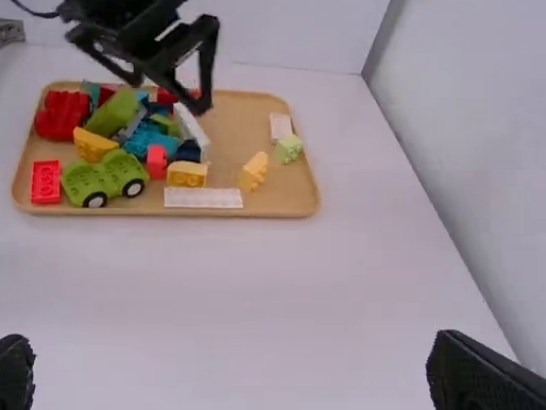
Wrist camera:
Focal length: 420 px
Is the gripper going to be short of the yellow block @ (188,174) even after moving 100 centimeters in the direction it points?
[A] Yes
[B] No
B
How far do I shift left or right to line up with the yellow block @ (188,174)?
[A] left 5.5 centimeters
[B] right 5.5 centimeters
A
